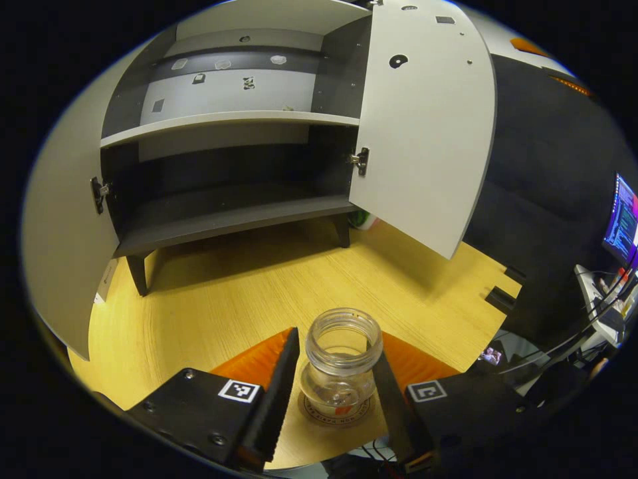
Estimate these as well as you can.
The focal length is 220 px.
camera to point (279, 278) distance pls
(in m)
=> It's 0.374 metres away.
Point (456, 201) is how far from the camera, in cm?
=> Roughly 21.6 centimetres from the viewpoint.
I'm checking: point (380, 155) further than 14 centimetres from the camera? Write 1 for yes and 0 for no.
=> 1
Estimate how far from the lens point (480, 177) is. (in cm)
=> That's 17.8 centimetres.
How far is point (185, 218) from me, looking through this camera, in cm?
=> Estimated at 32.0 centimetres.
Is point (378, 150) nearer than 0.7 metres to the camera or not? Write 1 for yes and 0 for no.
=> 1
